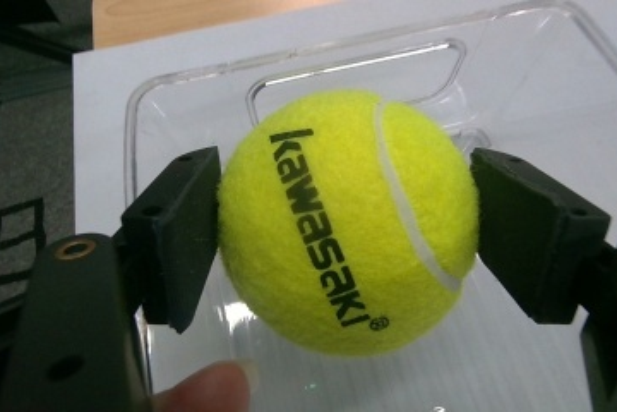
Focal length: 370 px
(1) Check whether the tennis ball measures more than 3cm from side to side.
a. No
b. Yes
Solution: b. Yes
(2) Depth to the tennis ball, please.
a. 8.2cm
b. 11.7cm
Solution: a. 8.2cm
